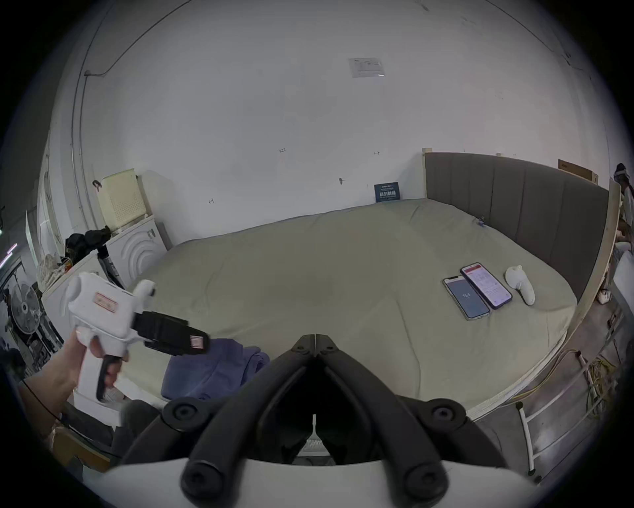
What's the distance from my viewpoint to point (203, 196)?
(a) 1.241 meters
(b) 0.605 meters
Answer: a
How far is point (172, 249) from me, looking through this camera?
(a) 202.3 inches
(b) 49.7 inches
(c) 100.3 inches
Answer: b
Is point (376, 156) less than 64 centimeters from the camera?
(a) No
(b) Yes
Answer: a
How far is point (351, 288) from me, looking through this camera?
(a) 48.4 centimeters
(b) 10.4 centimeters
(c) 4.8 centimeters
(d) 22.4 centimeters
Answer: a
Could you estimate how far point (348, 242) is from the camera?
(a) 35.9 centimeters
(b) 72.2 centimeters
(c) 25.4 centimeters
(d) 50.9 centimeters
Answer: b
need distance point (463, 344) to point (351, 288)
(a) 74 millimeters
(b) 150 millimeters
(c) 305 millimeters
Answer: c
